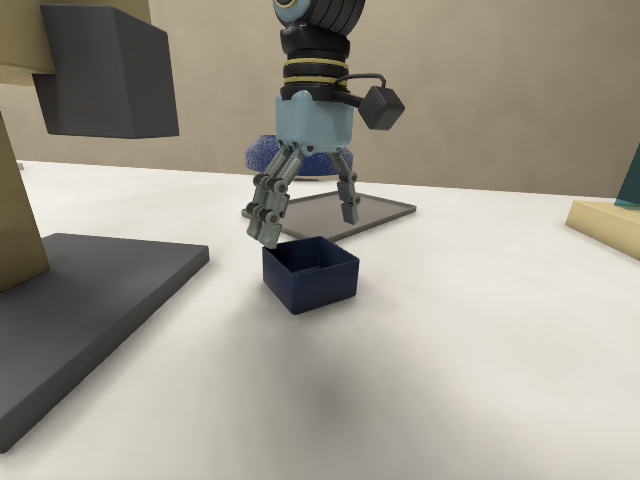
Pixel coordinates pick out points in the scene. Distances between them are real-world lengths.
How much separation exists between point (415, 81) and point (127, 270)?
2319 millimetres

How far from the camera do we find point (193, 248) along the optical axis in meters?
0.419

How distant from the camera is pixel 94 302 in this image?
0.290 metres

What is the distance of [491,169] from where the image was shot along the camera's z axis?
229.2 cm

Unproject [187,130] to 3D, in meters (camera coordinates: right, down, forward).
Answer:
(-1.080, -0.892, 2.434)

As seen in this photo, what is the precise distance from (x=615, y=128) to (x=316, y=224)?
2.680 meters

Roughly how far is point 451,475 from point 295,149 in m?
0.275

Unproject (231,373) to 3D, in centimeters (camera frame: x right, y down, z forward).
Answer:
(-7.4, 11.1, 24.8)

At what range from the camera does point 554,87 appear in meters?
2.059

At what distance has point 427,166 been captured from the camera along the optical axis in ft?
7.659

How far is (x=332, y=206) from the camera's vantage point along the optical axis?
2.456ft

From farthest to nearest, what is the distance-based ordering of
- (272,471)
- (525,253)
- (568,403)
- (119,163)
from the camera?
(119,163) → (525,253) → (568,403) → (272,471)

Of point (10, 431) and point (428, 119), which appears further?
point (428, 119)

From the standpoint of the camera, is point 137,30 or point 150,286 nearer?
point 137,30

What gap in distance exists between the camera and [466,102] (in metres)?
2.149

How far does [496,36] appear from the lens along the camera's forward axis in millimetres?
1992

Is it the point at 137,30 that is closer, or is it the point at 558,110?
the point at 137,30

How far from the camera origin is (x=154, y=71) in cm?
22.9

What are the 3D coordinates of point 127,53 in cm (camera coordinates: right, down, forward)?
(-12.9, -12.5, 20.1)

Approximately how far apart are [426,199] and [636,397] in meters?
0.686

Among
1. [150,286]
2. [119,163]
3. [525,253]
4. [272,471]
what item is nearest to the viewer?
[272,471]

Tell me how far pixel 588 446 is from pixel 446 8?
2.510m

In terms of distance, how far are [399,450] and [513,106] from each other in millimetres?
2582
